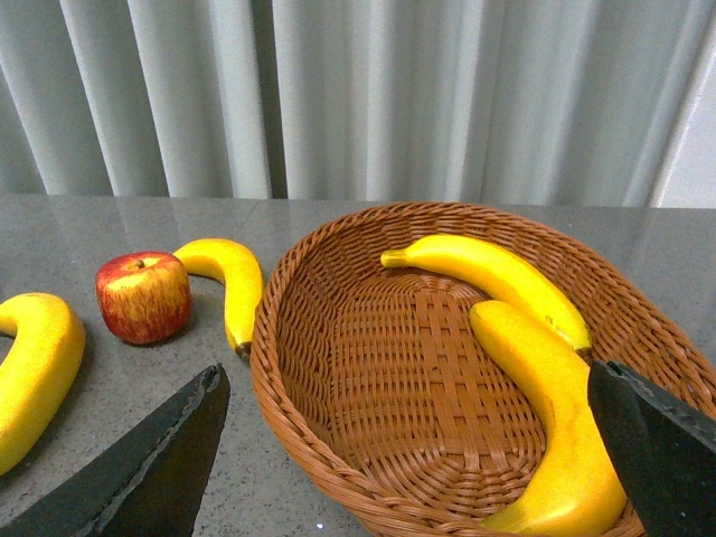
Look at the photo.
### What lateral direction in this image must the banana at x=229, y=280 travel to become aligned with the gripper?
right

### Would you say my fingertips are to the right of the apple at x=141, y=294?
yep

